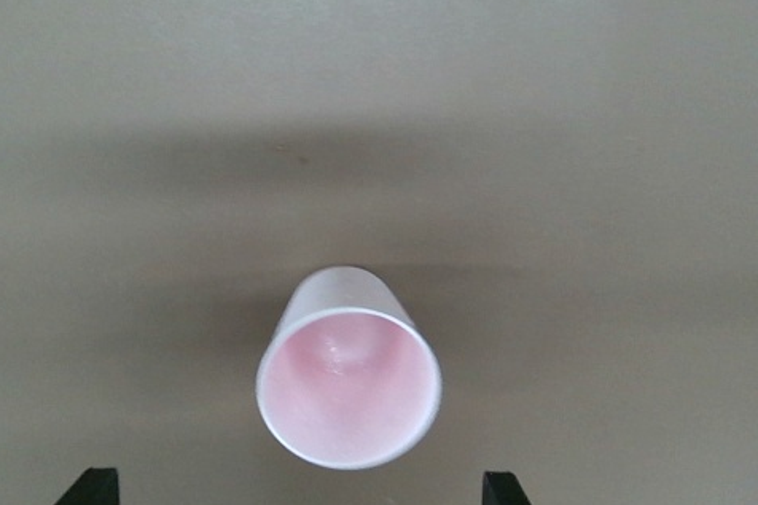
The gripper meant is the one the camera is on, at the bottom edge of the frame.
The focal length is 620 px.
The forward offset of the cup near x=349, y=375 from the gripper's fingertips along the approach axis is 16.2 cm.
Measured left/right from the fingertips, the cup near x=349, y=375 sits 1.4 cm right.
